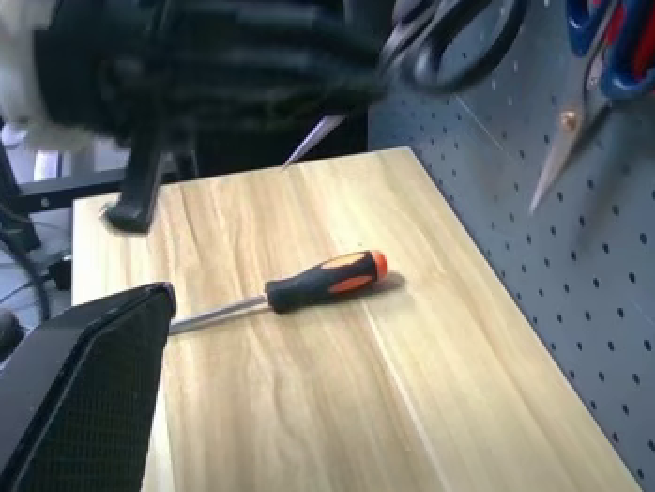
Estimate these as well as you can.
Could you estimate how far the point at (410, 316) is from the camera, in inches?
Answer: 19in
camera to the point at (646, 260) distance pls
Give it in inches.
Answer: 13in
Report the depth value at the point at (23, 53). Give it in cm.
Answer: 22cm
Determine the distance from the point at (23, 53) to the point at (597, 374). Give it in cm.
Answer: 32cm
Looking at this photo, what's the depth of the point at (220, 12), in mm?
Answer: 246mm
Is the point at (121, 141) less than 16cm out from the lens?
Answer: no
